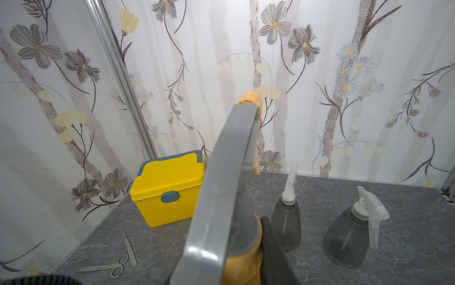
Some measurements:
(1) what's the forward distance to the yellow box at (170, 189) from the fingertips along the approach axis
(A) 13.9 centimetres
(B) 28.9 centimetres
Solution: B
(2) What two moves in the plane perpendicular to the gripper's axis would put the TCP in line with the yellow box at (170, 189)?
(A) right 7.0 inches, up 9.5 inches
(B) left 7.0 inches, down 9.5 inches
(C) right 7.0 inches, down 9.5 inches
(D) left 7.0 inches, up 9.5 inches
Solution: B
